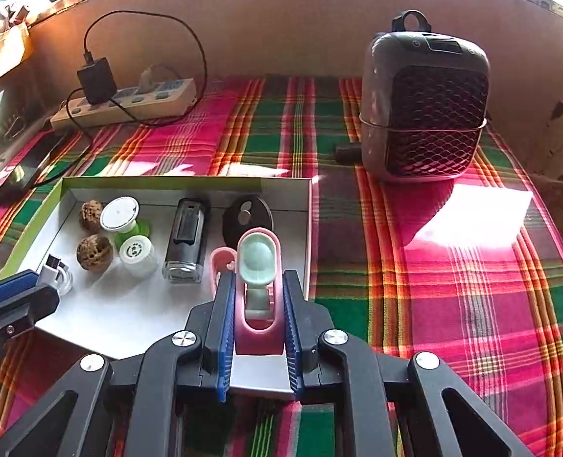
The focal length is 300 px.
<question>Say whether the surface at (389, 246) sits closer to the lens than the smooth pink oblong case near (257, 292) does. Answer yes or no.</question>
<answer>No.</answer>
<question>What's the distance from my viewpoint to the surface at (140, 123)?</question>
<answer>14.3 inches.</answer>
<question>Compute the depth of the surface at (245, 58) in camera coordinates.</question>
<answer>16.3 inches.</answer>
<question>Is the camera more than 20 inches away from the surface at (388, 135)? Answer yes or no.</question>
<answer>No.</answer>
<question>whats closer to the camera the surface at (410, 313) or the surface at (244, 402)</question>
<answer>The surface at (244, 402).</answer>
